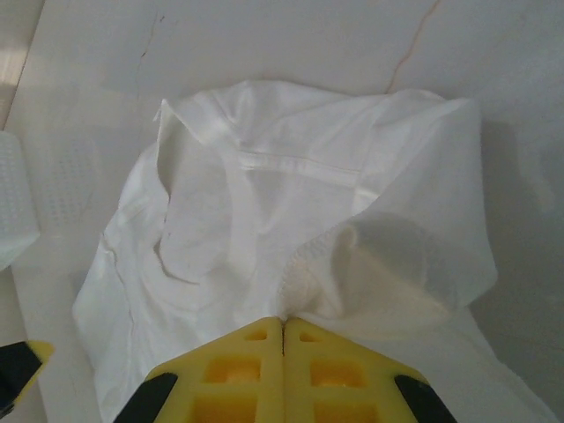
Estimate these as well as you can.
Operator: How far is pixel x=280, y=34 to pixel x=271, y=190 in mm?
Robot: About 103 mm.
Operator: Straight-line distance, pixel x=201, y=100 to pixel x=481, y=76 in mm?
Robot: About 181 mm.
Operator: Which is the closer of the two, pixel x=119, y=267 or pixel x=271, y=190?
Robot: Pixel x=271, y=190.
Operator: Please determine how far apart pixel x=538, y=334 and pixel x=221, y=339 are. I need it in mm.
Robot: About 152 mm.
